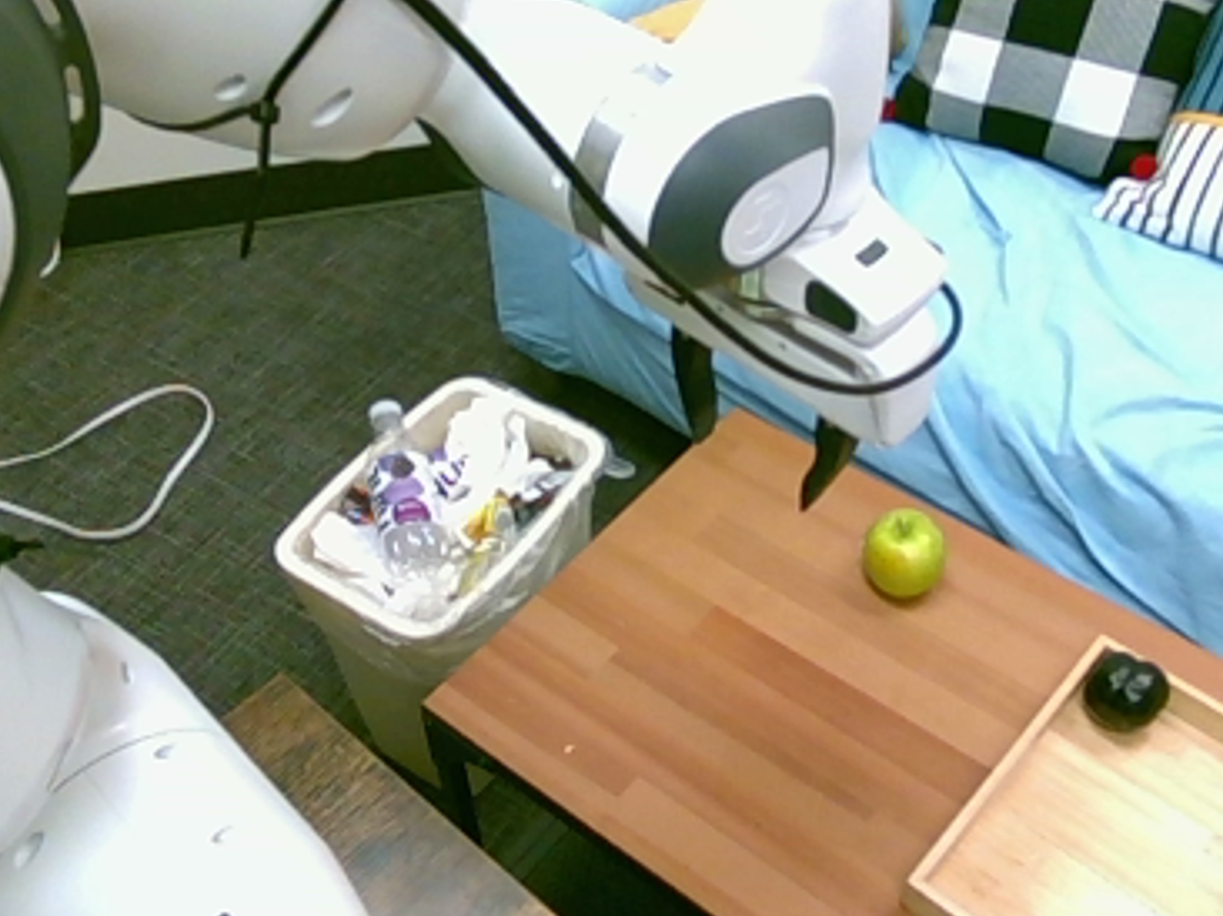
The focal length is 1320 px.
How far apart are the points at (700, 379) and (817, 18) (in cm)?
29.0
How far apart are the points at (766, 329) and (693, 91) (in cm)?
20.5
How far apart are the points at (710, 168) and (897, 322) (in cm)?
17.4
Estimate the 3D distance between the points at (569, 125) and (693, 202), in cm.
7.1
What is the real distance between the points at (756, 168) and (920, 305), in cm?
17.1
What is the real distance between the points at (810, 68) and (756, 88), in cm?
3.4
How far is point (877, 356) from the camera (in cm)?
68.4
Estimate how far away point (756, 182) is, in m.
0.565
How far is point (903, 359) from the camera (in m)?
0.690
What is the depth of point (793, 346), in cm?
73.8
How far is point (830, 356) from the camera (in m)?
0.721
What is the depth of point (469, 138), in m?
0.619
